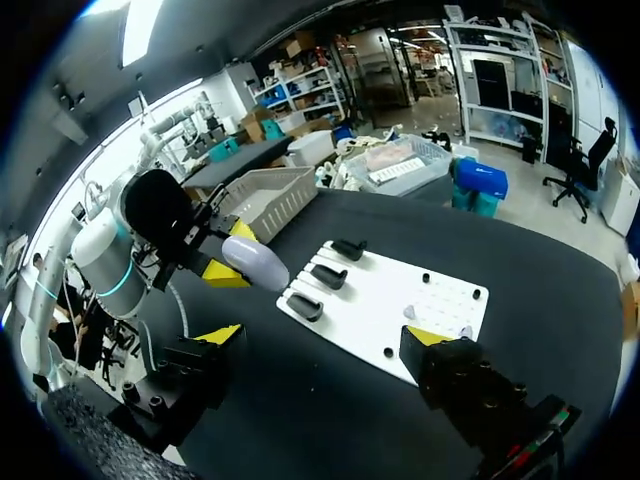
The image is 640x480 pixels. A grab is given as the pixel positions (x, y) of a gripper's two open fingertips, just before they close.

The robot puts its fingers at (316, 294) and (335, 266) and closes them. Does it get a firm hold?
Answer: Yes

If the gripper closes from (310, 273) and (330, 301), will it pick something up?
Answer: No

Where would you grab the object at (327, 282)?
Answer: [[323, 292], [338, 270]]

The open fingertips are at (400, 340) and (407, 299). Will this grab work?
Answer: Yes

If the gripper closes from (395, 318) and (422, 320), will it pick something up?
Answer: Yes

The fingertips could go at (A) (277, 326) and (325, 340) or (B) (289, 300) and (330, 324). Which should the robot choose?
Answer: B

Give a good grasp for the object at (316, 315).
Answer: [[298, 324], [318, 298]]

